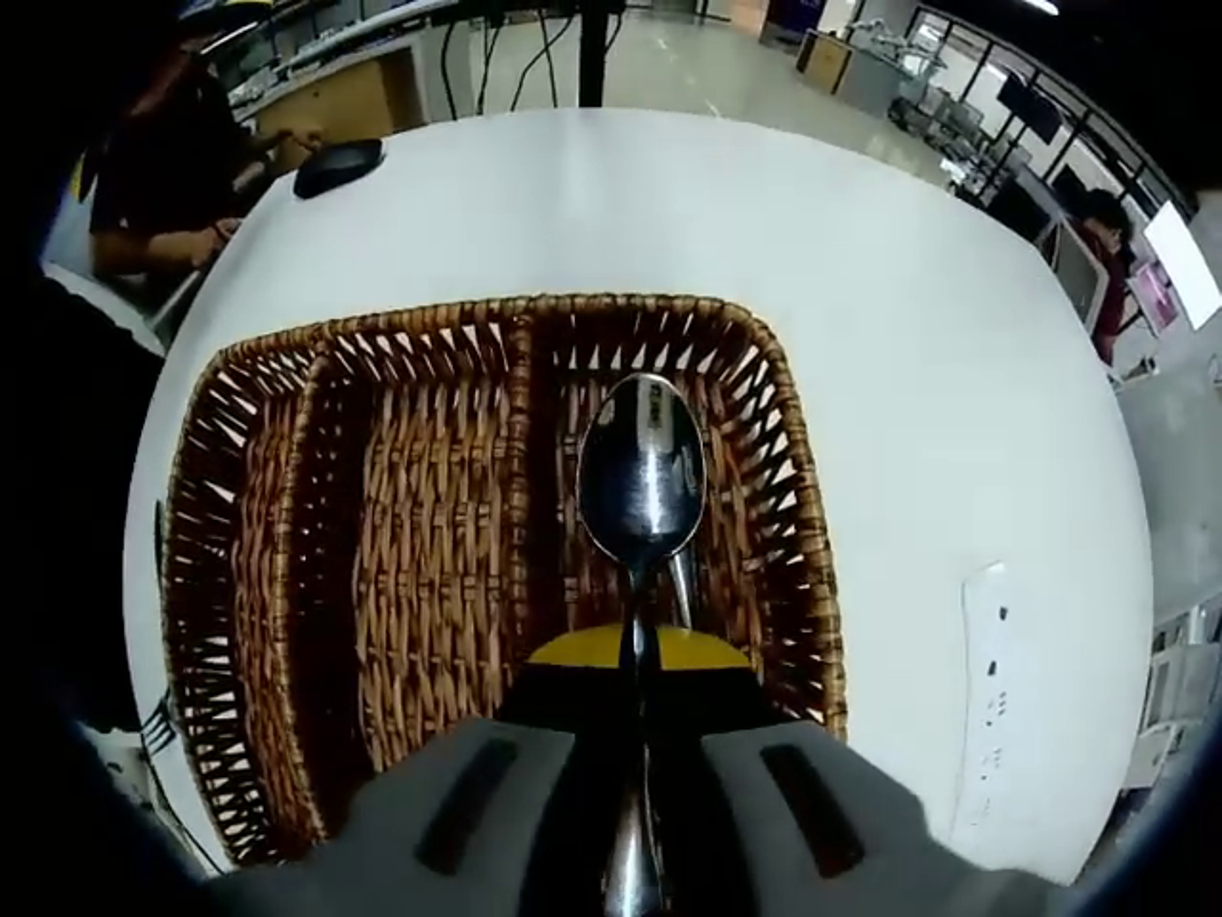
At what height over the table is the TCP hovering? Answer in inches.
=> 0.7 inches
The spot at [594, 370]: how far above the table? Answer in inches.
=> 0.6 inches
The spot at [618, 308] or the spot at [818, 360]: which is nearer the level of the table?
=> the spot at [818, 360]
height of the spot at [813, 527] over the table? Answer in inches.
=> 2.1 inches
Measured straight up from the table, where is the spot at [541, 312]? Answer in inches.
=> 2.1 inches
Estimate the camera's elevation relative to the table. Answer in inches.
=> 6.1 inches
